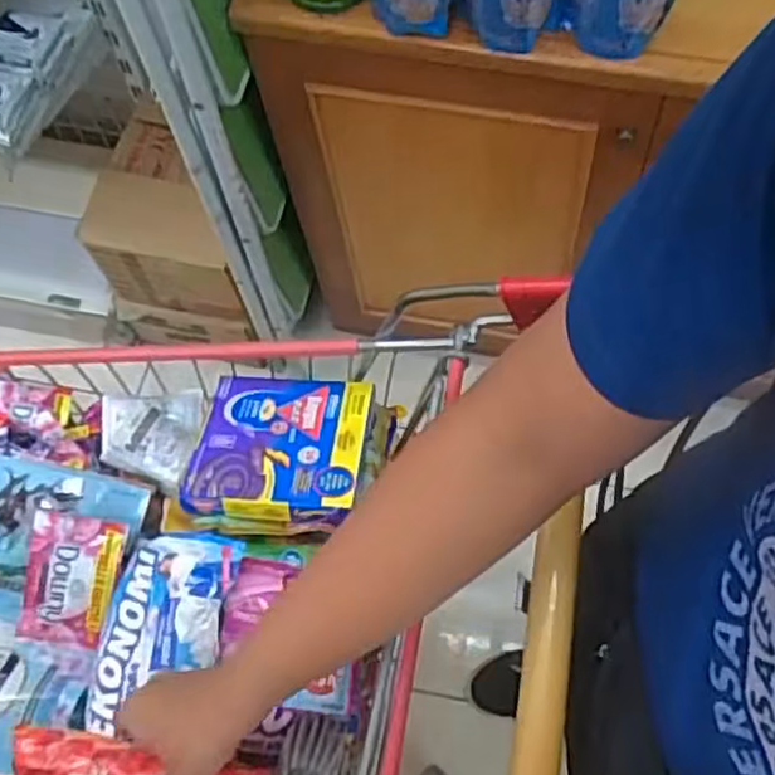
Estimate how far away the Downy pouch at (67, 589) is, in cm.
70.2
